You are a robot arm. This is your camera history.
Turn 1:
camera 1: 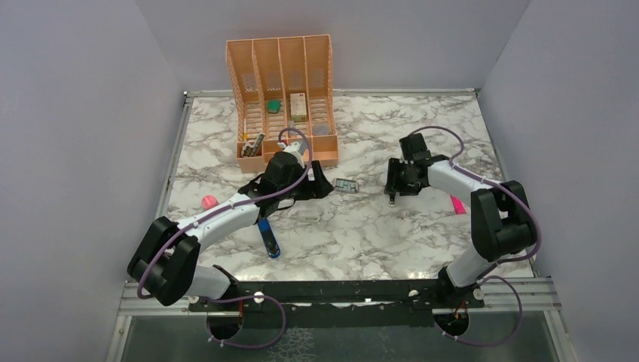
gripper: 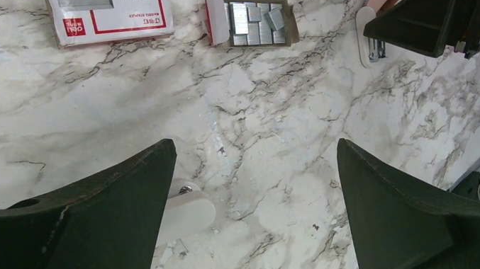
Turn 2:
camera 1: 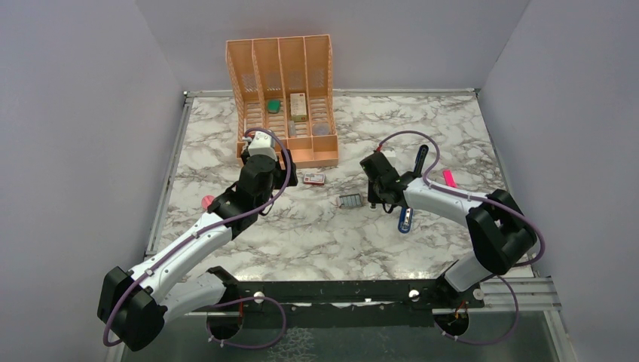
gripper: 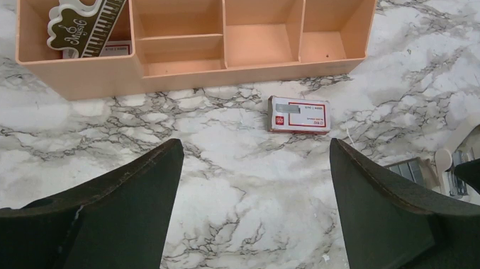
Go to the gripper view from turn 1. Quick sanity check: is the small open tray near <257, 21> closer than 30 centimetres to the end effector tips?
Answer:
yes
